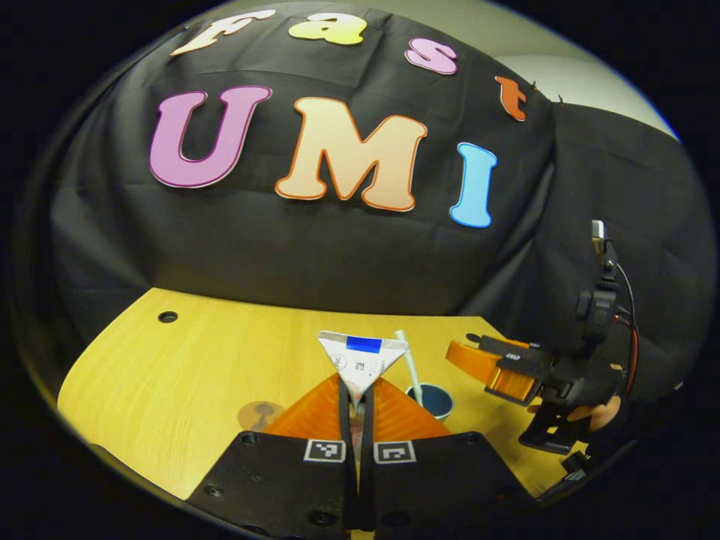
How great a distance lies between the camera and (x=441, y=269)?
0.710 meters

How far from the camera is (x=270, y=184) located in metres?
0.510

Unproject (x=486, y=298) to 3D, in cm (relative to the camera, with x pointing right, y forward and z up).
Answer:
(46.3, 78.7, -11.8)

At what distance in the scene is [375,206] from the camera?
593 millimetres

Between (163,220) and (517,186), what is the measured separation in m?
1.092

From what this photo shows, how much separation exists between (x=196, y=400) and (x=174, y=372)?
0.088 metres

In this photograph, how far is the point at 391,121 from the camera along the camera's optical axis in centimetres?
51.4

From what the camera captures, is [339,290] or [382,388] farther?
[339,290]

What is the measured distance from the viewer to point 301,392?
358 mm

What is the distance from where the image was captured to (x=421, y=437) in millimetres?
71

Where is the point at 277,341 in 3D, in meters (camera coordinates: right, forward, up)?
(-0.186, 0.495, -0.182)

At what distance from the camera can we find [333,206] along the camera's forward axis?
57.1 centimetres

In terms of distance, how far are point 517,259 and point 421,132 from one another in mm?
604

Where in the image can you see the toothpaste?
(361,360)

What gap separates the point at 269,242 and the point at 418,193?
415 mm

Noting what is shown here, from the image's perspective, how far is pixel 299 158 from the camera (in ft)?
1.638

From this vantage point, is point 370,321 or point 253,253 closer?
point 253,253

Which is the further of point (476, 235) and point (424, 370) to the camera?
point (476, 235)
